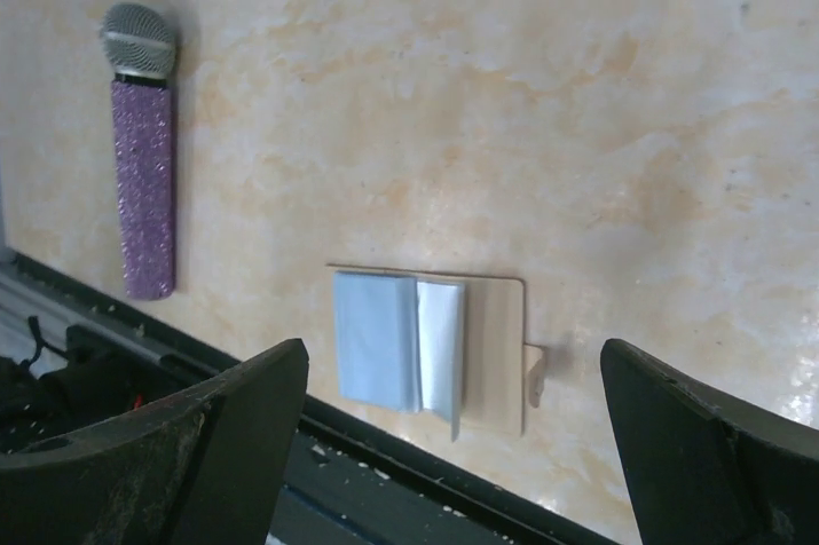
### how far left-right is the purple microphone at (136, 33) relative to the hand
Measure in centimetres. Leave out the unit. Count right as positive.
-24.3

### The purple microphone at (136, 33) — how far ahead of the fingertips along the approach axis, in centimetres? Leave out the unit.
29.7

